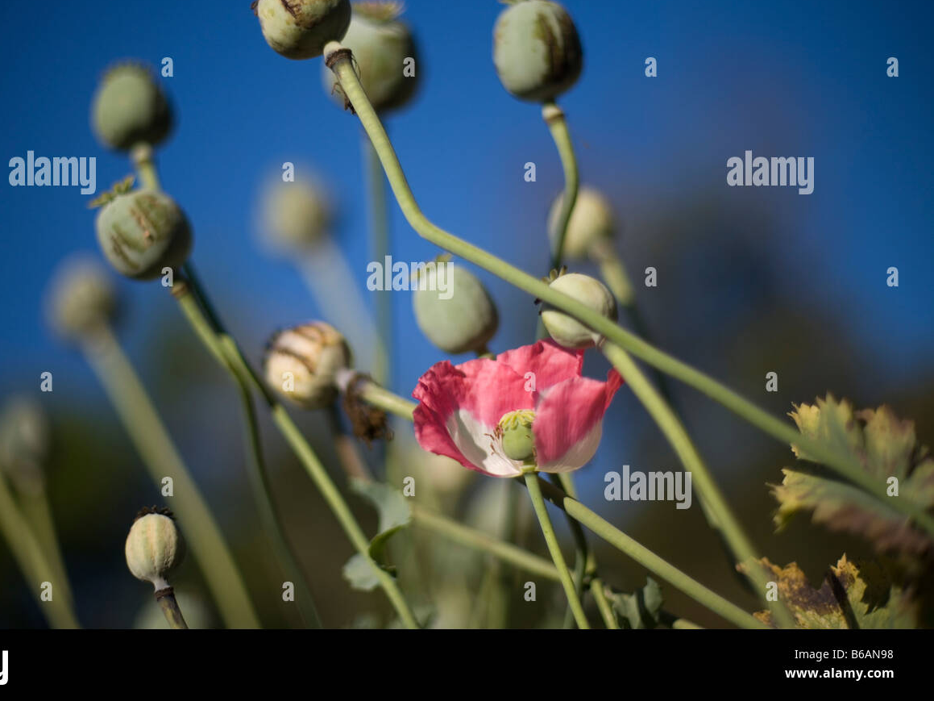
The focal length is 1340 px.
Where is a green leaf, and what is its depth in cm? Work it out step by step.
Position in the image: (840, 596)
Opposite edges: (738, 567), (916, 609)
Apparent size = √((916 − 738)² + (609 − 567)²) = 183 px
Real size ≈ 7.1 cm
Distance = focal length × real size / apparent size = 1340 × 7.1 / 183 = 52.0 cm
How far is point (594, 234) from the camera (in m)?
0.718
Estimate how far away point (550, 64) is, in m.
0.587
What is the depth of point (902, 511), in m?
0.464
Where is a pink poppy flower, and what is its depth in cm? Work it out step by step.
Position in the image: (510, 403)
Opposite edges: (413, 415), (608, 403)
Apparent size = √((608 − 413)² + (415 − 403)²) = 195 px
Real size ≈ 7.5 cm
Distance = focal length × real size / apparent size = 1340 × 7.5 / 195 = 51.5 cm
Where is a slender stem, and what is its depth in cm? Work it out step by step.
Position in the image: (292, 438)
Opposite edges: (179, 283), (417, 627)
Apparent size = √((417 − 179)² + (627 − 283)²) = 418 px
Real size ≈ 17.3 cm
Distance = focal length × real size / apparent size = 1340 × 17.3 / 418 = 55.5 cm
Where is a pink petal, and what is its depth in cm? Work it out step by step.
Position in the image: (468, 411)
Opposite edges: (463, 363), (474, 469)
Apparent size = √((474 − 463)² + (469 − 363)²) = 107 px
Real size ≈ 4.1 cm
Distance = focal length × real size / apparent size = 1340 × 4.1 / 107 = 51.3 cm
